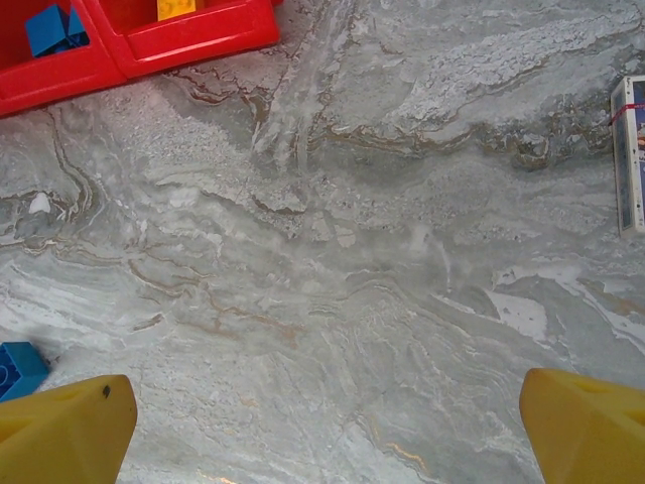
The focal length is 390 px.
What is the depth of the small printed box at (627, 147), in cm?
21.7
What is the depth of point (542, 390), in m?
0.09
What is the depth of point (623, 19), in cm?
24.1
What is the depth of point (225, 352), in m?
0.25
